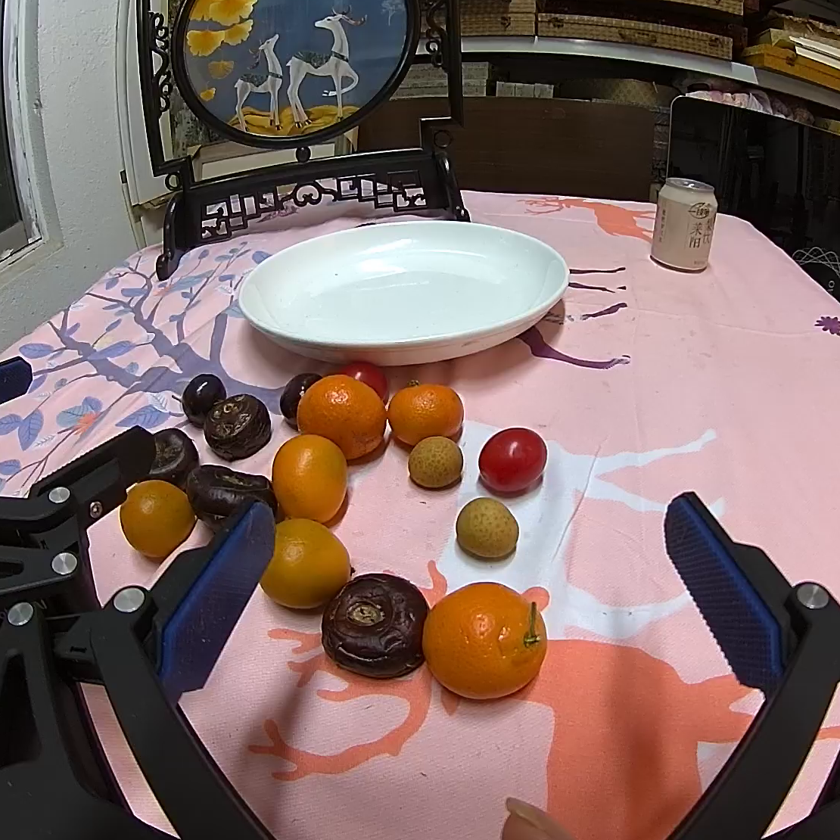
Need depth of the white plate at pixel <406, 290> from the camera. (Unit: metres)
0.385
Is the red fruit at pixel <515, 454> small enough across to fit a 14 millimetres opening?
No
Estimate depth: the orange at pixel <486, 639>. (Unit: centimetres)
12.2
